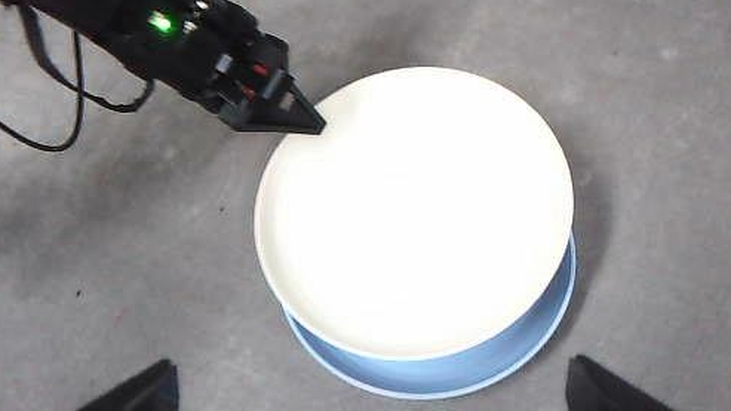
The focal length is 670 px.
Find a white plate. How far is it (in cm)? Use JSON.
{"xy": [412, 206], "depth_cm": 44.4}
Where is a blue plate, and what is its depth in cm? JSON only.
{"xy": [479, 362], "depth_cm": 42.0}
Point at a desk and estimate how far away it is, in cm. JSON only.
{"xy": [716, 88], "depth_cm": 51.5}
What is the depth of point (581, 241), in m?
0.46
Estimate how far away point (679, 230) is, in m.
0.46
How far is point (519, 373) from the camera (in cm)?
42.1
